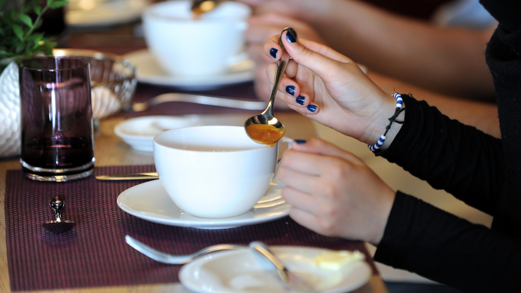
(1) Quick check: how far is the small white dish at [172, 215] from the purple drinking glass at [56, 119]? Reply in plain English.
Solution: Approximately 18.9 centimeters.
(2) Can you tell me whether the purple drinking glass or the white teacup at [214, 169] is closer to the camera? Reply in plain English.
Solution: The white teacup is in front.
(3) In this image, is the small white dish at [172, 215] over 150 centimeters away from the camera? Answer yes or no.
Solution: no
